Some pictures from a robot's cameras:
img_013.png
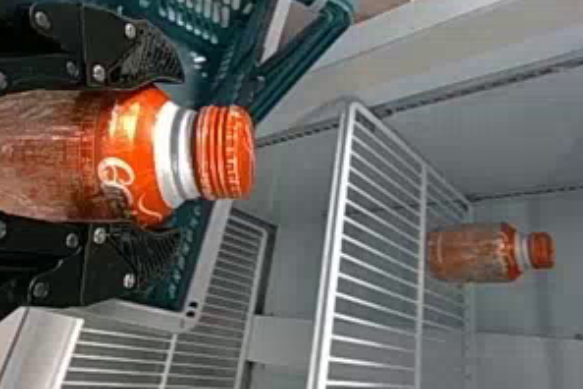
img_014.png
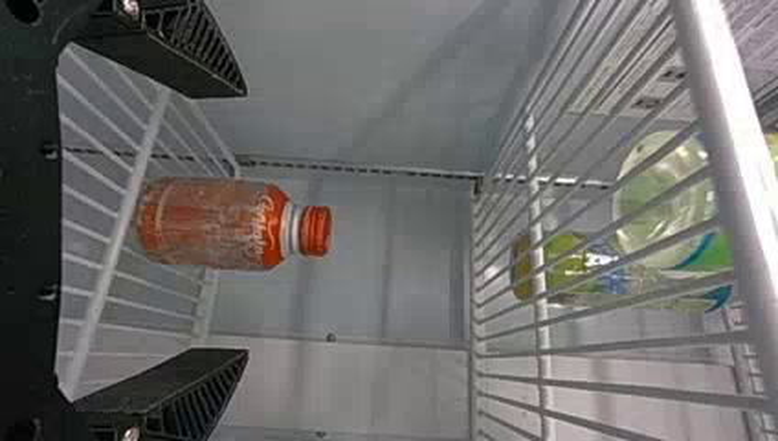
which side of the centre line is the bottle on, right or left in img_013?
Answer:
Right.
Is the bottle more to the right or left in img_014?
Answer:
Left.
